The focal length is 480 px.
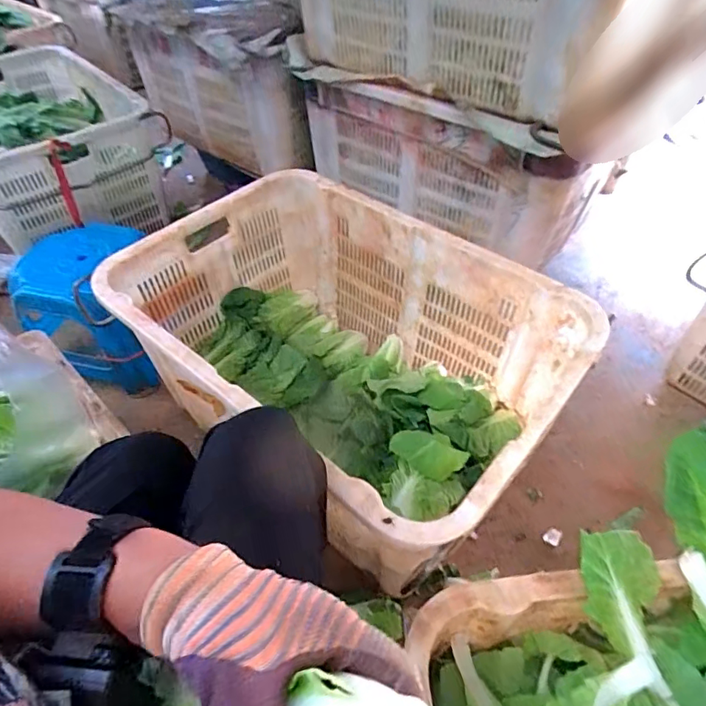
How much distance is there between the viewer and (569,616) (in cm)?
51.0

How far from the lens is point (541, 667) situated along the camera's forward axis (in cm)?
43.5

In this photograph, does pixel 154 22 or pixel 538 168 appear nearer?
pixel 538 168

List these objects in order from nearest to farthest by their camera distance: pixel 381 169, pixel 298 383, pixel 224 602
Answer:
pixel 224 602
pixel 298 383
pixel 381 169

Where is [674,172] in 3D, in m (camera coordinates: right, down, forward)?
(1.054, -0.591, 1.572)

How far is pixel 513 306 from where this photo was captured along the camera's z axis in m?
0.79

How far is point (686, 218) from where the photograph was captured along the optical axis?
157.4 cm

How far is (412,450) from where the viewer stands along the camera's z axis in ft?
2.37

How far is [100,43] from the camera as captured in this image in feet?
6.00

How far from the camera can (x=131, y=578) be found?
25.0cm

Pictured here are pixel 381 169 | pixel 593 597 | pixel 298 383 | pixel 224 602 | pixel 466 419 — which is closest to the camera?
pixel 224 602

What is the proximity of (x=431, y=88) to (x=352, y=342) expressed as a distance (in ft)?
1.68

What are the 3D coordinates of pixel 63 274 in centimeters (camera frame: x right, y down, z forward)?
(-55.0, -15.0, 91.2)

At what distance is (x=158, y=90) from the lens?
1340 millimetres

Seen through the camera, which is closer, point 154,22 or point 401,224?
point 401,224

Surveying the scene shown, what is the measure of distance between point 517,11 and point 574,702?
865mm

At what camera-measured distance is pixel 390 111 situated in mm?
928

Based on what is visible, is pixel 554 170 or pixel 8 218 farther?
pixel 8 218

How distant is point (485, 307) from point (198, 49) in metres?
0.93

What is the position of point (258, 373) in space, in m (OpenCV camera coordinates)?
(-0.178, 0.039, 0.901)

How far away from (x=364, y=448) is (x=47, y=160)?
968 millimetres

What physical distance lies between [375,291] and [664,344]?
700 millimetres

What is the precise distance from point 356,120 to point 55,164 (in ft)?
2.31
